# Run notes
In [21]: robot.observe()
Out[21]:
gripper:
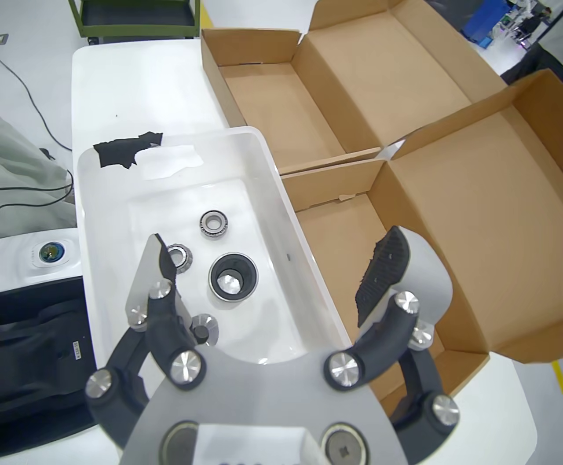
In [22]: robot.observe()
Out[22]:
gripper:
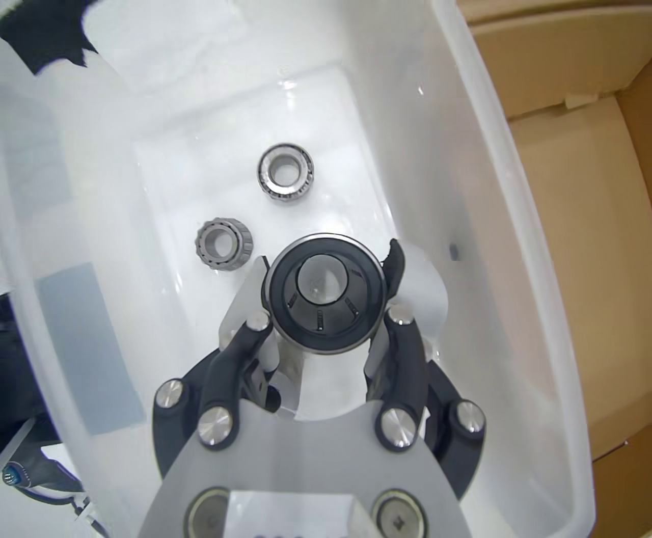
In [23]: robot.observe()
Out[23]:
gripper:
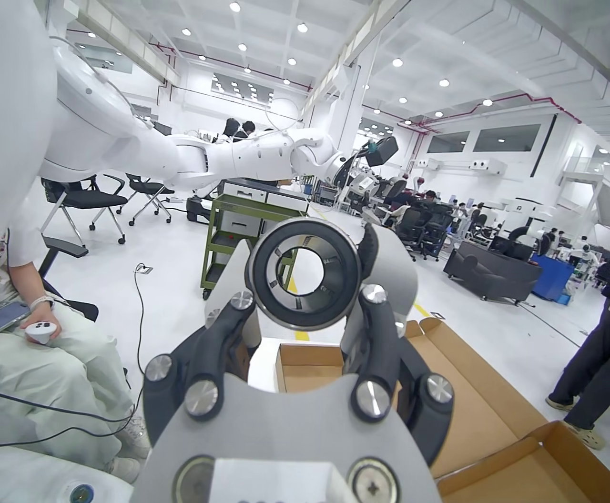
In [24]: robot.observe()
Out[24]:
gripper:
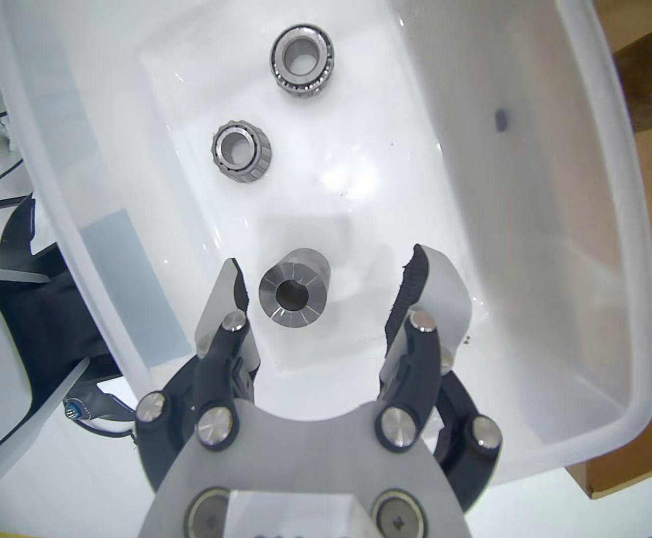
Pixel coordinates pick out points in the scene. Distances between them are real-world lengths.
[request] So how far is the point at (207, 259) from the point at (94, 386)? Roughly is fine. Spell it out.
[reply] Fifty-six centimetres
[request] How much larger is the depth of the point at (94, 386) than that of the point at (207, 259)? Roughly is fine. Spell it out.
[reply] Thirty centimetres
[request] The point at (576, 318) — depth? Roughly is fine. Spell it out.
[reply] Ten centimetres
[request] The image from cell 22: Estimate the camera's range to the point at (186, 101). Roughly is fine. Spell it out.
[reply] Eighteen centimetres
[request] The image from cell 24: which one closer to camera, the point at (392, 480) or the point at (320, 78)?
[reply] The point at (392, 480)
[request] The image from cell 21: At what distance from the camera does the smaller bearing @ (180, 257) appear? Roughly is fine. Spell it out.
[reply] Twenty-seven centimetres
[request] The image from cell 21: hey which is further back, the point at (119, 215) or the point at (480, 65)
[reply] The point at (480, 65)
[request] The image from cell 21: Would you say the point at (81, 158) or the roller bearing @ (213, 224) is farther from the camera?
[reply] The roller bearing @ (213, 224)
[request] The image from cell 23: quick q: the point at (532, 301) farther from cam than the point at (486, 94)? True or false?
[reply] False
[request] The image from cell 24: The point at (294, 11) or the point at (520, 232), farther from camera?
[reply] The point at (294, 11)
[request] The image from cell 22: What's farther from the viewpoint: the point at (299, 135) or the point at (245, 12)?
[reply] The point at (299, 135)
